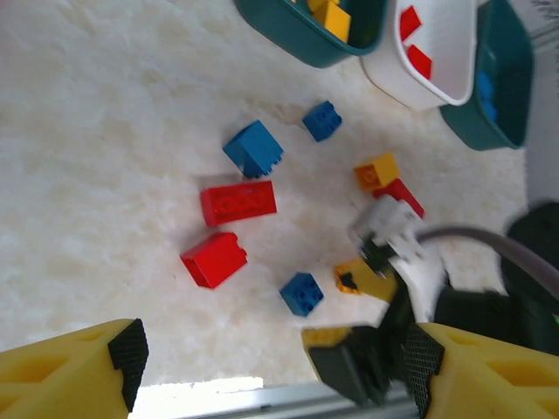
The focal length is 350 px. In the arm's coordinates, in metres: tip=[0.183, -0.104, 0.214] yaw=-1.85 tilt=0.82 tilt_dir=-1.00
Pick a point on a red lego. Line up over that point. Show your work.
Red lego: at (218, 257)
Spot straight below the gripper: (120, 284)
Gap right in the picture ≈ 0.066 m
Gap up in the picture ≈ 0.022 m
Picture right, in the arm's axes = (cos(yaw), sin(yaw)) = (cos(-1.85), sin(-1.85)) = (-0.276, -0.961)
Picture up, in the arm's axes = (-sin(yaw), cos(yaw)) = (0.961, -0.276)
Move = gap right * picture right + gap up * picture up = 0.066 * (-0.276, -0.961) + 0.022 * (0.961, -0.276) = (0.003, -0.069) m
Goal = tip + move = (0.183, -0.104) + (0.003, -0.069) = (0.186, -0.173) m
Distance to move = sqrt(0.003^2 + (-0.069)^2) = 0.069 m
Already lined up (within 0.02 m)? 0.069 >= 0.02, so no
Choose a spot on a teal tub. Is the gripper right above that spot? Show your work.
Teal tub: at (286, 22)
Spot straight below the gripper: (120, 284)
Gap right in the picture ≈ 0.124 m
Gap up in the picture ≈ 0.245 m
Picture right, in the arm's axes = (cos(yaw), sin(yaw)) = (cos(-1.85), sin(-1.85)) = (-0.276, -0.961)
Picture up, in the arm's axes = (-sin(yaw), cos(yaw)) = (0.961, -0.276)
Move = gap right * picture right + gap up * picture up = 0.124 * (-0.276, -0.961) + 0.245 * (0.961, -0.276) = (0.201, -0.187) m
Goal = tip + move = (0.183, -0.104) + (0.201, -0.187) = (0.384, -0.291) m
Distance to move = sqrt(0.201^2 + (-0.187)^2) = 0.275 m
Lined up (within 0.02 m)? 0.275 >= 0.02, so no
